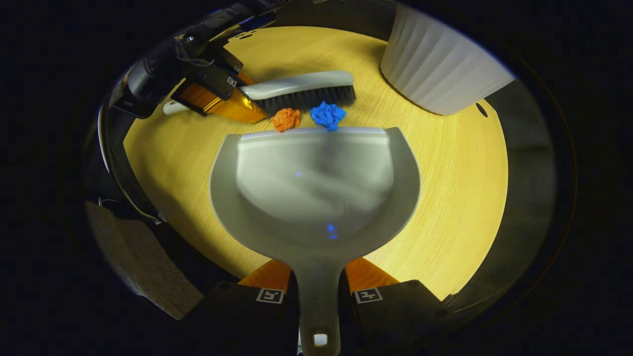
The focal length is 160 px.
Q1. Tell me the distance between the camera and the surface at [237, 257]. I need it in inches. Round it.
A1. 7

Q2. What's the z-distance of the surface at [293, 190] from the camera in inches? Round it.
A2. 7

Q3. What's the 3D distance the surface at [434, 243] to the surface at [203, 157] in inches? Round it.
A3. 15

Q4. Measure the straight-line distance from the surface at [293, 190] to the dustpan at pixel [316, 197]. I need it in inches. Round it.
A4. 1

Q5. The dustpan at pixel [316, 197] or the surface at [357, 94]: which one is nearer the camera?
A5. dustpan at pixel [316, 197]

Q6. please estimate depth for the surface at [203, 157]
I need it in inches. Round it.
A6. 8

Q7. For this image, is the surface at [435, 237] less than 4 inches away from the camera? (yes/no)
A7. no

